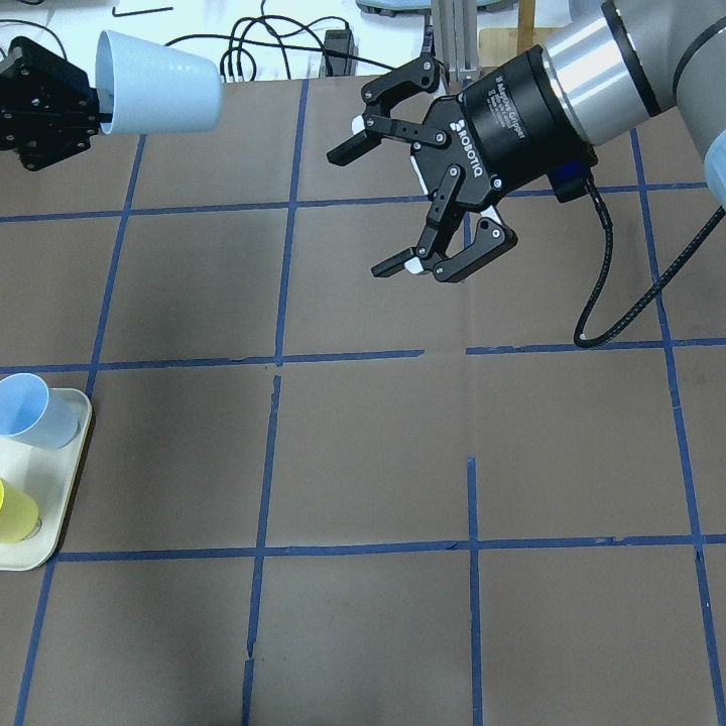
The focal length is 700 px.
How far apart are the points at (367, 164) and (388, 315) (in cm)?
25.4
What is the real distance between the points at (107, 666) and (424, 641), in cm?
34.1
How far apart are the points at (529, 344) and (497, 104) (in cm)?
47.0
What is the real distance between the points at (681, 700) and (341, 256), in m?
0.66
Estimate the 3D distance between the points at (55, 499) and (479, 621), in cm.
51.5
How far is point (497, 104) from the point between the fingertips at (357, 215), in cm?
14.1
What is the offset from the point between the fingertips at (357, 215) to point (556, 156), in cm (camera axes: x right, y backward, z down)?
13.6, 7.5, -2.1
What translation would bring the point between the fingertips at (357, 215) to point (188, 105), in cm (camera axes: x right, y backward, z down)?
-13.8, -3.3, -9.4
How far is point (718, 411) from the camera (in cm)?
83.5
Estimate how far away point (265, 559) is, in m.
0.79
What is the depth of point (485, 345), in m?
0.89
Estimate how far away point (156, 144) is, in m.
1.05
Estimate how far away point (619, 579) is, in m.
0.77
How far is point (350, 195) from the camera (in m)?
0.99
